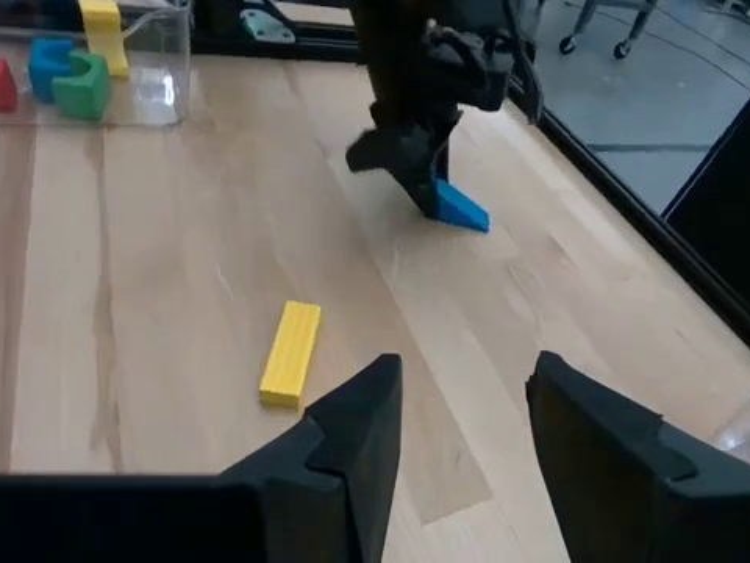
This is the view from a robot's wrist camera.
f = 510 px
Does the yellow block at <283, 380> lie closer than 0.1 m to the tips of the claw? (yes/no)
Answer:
no
